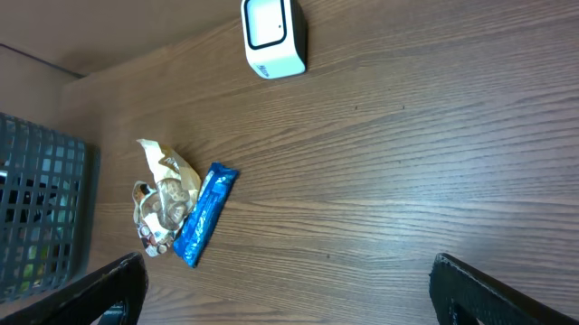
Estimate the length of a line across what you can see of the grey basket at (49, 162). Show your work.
Physical span ≈ 34.6 cm
Edges: (49, 130), (49, 289)
Apparent span = 289 − 130 = 159 px
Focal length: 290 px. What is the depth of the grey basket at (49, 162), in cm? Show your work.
Distance from the camera = focal length × physical span ÷ apparent span = 290 × 34.6 ÷ 159 = 63.1 cm
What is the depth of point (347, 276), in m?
0.399
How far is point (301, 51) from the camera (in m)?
0.474
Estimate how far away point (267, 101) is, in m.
0.521
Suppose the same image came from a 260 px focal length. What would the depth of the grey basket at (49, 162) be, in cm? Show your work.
Distance from the camera = focal length × physical span ÷ apparent span = 260 × 34.6 ÷ 159 = 56.6 cm
